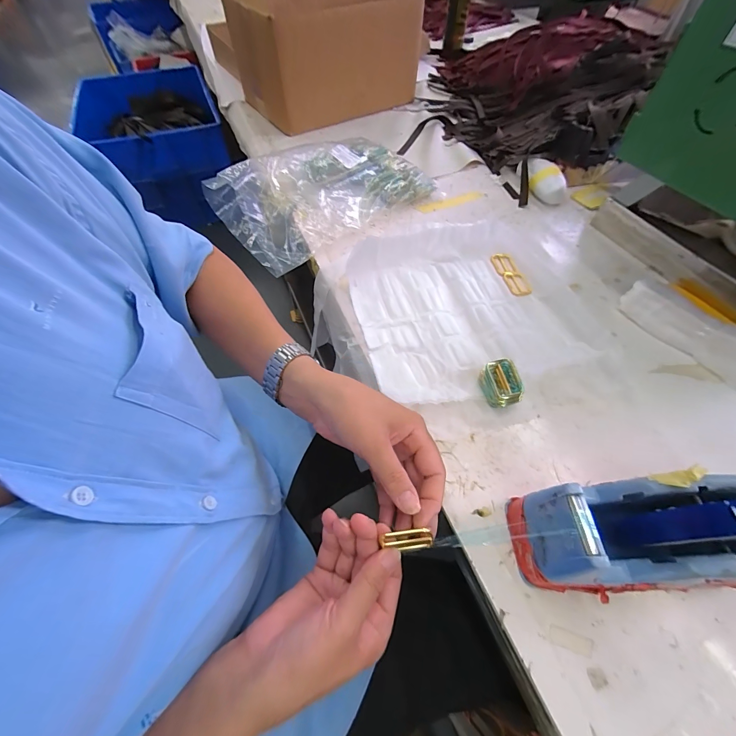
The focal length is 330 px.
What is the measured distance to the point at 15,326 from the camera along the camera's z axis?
163mm

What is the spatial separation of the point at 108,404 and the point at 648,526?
38.6cm

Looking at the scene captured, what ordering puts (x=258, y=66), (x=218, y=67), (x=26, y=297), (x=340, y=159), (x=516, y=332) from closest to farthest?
(x=26, y=297) → (x=516, y=332) → (x=340, y=159) → (x=258, y=66) → (x=218, y=67)

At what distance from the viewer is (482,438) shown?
365mm

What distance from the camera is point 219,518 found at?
258 millimetres

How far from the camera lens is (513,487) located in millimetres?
337

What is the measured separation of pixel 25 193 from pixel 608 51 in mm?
1135

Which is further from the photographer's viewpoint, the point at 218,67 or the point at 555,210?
the point at 218,67

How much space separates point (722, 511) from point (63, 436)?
0.418m

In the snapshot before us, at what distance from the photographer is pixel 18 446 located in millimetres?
161

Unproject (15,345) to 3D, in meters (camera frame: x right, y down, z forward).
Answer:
(-0.171, -0.011, 0.161)

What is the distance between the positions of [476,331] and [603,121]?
1.734 feet

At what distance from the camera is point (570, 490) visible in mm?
247

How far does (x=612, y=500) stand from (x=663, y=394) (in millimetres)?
205

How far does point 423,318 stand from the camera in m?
0.451

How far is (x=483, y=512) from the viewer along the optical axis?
1.060 ft

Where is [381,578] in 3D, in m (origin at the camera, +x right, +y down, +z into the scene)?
(0.011, 0.168, 0.264)

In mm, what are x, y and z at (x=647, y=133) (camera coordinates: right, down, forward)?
(289, -242, 343)

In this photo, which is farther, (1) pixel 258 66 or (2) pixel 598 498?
(1) pixel 258 66

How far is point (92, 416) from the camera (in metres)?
0.187

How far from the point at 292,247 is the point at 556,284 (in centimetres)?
41.0

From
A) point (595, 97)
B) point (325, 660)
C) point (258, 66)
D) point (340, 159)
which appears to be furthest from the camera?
point (258, 66)

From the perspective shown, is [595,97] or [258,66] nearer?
[595,97]
